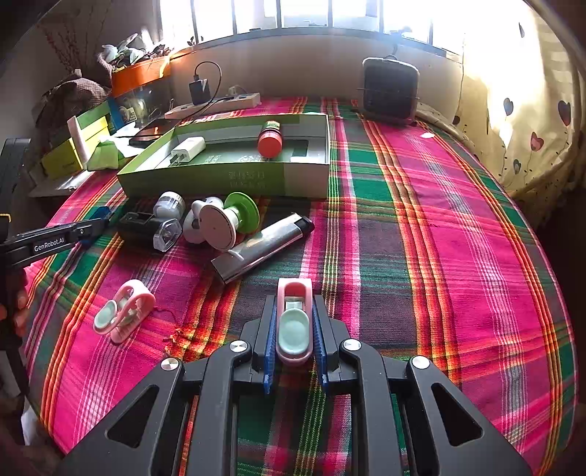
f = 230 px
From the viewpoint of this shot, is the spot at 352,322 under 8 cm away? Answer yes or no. no
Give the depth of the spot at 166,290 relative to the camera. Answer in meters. about 0.14 m
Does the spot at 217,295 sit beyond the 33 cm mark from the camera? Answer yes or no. no
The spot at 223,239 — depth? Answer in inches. about 6 in
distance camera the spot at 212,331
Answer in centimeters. about 12 cm
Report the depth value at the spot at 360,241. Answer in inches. about 6 in
